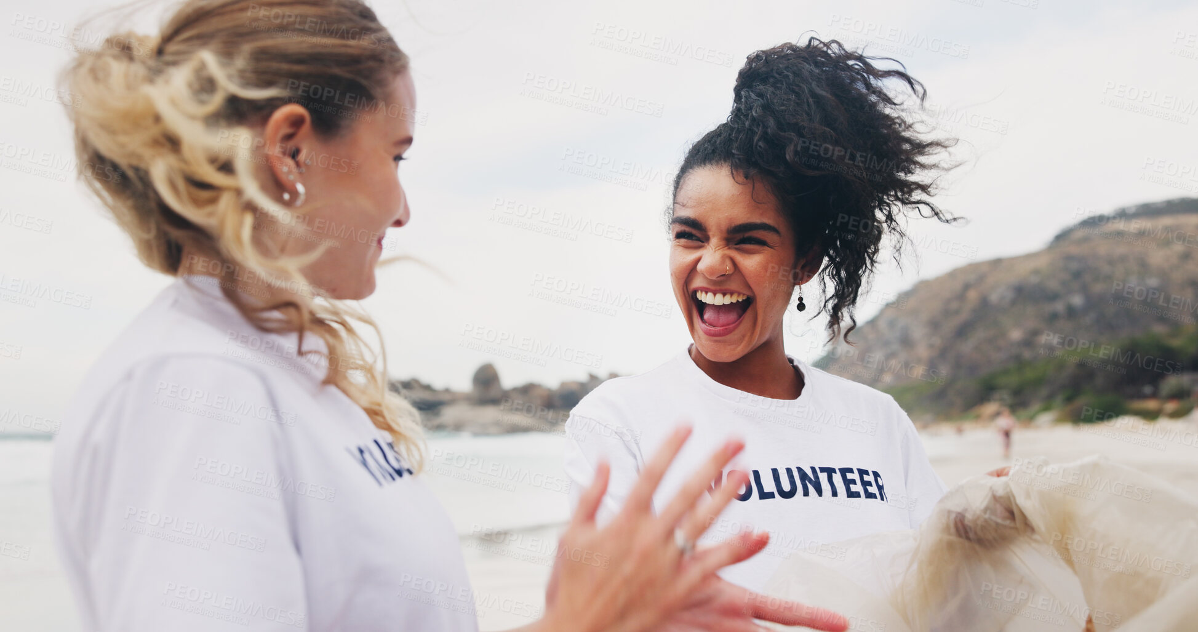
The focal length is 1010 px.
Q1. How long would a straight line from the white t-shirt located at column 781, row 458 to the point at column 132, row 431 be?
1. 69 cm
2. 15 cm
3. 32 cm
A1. 1

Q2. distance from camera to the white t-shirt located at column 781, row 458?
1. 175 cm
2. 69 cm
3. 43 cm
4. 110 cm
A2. 4

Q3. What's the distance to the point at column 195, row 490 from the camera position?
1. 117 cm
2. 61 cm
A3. 2

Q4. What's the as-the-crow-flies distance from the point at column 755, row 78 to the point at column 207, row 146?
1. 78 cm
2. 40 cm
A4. 1

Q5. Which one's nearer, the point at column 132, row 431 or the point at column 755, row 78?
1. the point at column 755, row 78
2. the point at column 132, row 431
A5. 2

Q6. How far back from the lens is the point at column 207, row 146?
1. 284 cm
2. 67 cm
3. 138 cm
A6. 2

